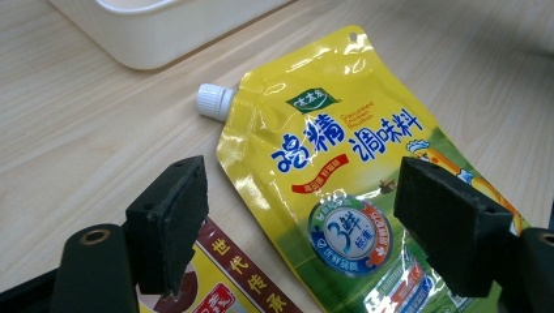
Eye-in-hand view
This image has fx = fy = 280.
Any idea how wide the white cap is? Use a full sentence.
The white cap measures 20 mm across.
how far away is the white cap @ (213,102) from the red-and-yellow packet @ (216,287)
Use a full sentence.
In the real scene, the red-and-yellow packet and the white cap are separated by 104 mm, point to point.
